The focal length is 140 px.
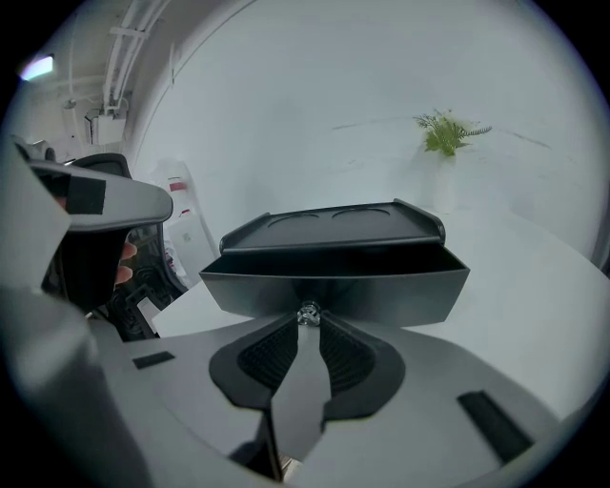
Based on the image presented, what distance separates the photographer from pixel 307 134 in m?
0.47

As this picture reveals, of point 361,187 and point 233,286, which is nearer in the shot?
point 233,286

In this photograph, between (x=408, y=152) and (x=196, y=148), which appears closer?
(x=408, y=152)

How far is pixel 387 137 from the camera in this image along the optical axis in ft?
1.25

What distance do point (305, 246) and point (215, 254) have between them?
3.956 ft

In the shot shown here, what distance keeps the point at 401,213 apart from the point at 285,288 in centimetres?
15.7

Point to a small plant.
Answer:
(446, 132)

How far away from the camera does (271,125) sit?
0.50 meters

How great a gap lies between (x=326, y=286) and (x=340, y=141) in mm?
523

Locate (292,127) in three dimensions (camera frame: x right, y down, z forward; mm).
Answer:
(-63, -449, 478)

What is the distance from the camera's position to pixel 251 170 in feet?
2.06

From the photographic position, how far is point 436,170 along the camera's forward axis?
355 millimetres

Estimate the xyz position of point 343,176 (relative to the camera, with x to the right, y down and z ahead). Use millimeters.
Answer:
(129, -238, 495)

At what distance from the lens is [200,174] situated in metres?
0.78

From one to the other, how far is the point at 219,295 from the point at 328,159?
20.94 inches

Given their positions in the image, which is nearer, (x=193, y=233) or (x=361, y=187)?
(x=361, y=187)

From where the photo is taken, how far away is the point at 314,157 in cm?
50.3

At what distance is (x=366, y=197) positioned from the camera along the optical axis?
0.49m
